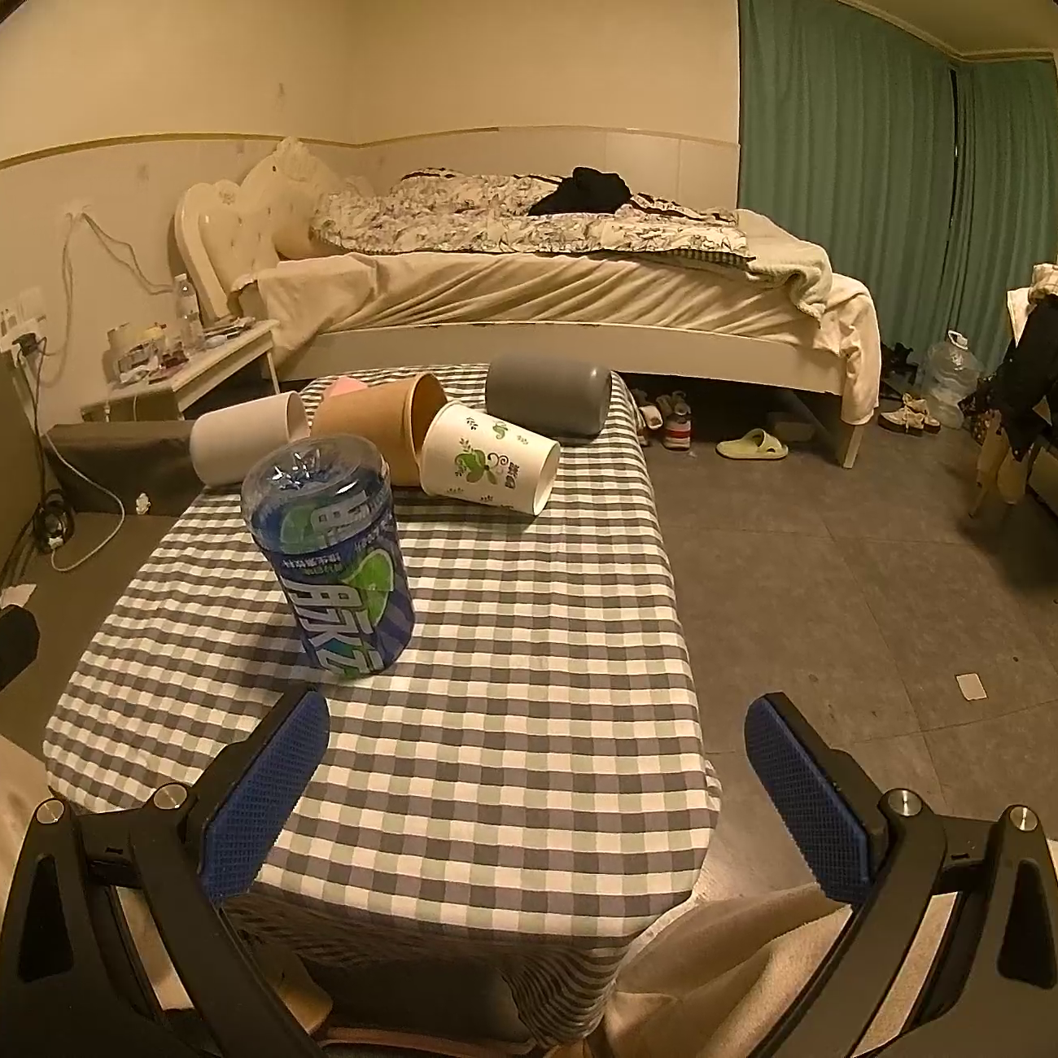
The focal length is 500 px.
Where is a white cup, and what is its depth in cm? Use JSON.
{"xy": [478, 456], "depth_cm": 32.0}
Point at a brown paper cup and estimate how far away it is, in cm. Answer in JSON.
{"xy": [392, 413], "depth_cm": 32.3}
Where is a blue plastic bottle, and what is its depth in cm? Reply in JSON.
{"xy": [316, 504], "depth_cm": 19.0}
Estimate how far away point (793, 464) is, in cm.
143.4
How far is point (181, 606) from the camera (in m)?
0.275
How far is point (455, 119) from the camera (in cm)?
191.5
